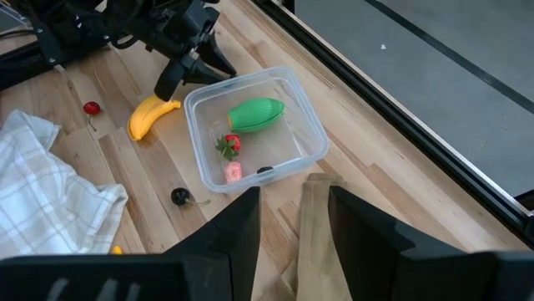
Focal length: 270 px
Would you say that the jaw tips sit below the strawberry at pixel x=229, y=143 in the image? yes
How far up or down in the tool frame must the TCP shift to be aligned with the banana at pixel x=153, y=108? 35 mm down
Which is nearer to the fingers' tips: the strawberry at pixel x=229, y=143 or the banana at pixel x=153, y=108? the strawberry
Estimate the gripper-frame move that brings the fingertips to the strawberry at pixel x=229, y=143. 74 mm left / 73 mm down / 278 mm forward
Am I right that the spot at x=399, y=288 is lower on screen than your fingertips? yes
